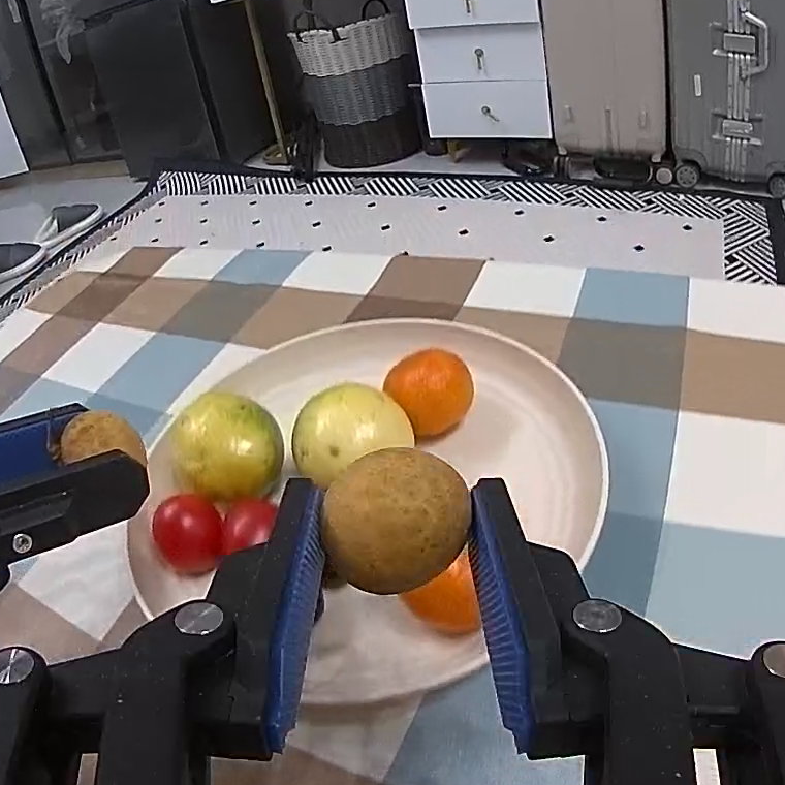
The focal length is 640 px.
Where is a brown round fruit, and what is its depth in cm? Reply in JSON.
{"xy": [395, 512], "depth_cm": 11.6}
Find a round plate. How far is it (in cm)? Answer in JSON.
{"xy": [532, 433], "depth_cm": 30.5}
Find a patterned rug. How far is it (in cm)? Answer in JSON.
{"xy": [704, 232], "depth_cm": 147.5}
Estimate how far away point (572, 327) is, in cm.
37.9
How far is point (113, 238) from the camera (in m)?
2.07
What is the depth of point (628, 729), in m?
0.06
